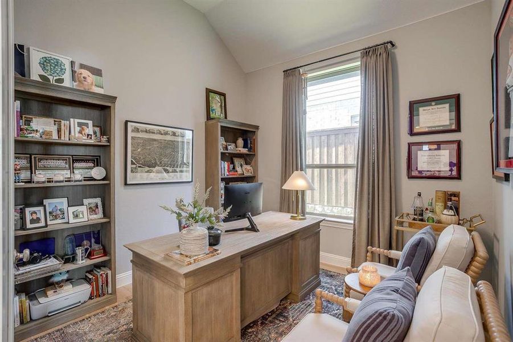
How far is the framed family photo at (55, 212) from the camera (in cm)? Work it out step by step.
Edge pixels: (55, 198), (55, 224)
Actual span ≈ 24.4 cm
Apparent span = 224 - 198 = 26 px
Focal length ≈ 250 px
Distance = focal length · actual span / apparent span = 250 · 24.4 / 26 = 234.6 cm
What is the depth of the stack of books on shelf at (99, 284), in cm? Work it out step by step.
Edge pixels: (95, 267), (95, 298)
Actual span ≈ 31.9 cm
Apparent span = 298 - 267 = 31 px
Distance = focal length · actual span / apparent span = 250 · 31.9 / 31 = 257.3 cm
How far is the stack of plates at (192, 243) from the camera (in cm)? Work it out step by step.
Edge pixels: (178, 241), (208, 241)
Actual span ≈ 19.8 cm
Apparent span = 208 - 178 = 30 px
Distance = focal length · actual span / apparent span = 250 · 19.8 / 30 = 165.0 cm
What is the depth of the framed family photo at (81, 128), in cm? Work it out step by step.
Edge pixels: (70, 130), (93, 130)
Actual span ≈ 22.7 cm
Apparent span = 93 - 70 = 23 px
Distance = focal length · actual span / apparent span = 250 · 22.7 / 23 = 246.7 cm
